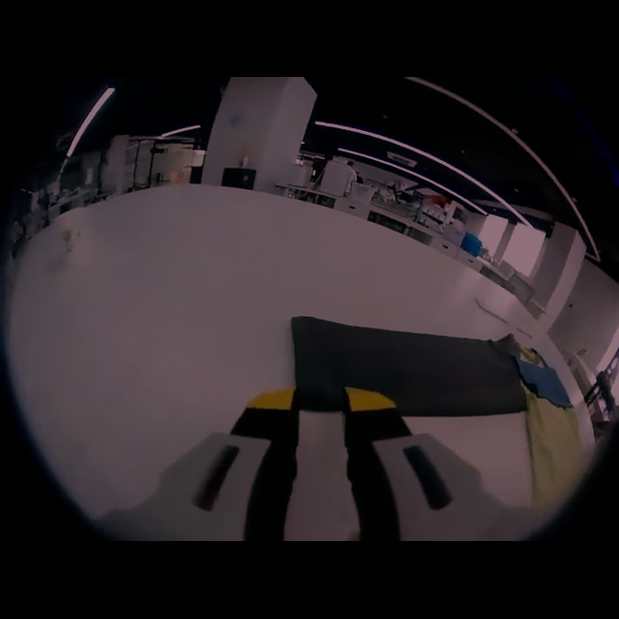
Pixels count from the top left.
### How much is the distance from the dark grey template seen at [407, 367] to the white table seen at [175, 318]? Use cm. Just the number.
21

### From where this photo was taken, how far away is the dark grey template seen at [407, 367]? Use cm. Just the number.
17

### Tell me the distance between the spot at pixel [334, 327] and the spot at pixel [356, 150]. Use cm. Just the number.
695

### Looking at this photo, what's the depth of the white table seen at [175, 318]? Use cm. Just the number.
14

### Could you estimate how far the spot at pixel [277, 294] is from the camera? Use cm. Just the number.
21

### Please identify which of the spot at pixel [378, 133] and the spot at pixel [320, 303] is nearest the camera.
spot at pixel [320, 303]

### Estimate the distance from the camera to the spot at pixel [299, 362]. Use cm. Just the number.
15

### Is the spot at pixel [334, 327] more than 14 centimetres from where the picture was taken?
yes

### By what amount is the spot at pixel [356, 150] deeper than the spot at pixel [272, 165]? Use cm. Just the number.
289

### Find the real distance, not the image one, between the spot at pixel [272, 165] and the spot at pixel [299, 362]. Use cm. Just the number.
274

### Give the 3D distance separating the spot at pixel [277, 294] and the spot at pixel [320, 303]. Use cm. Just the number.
5

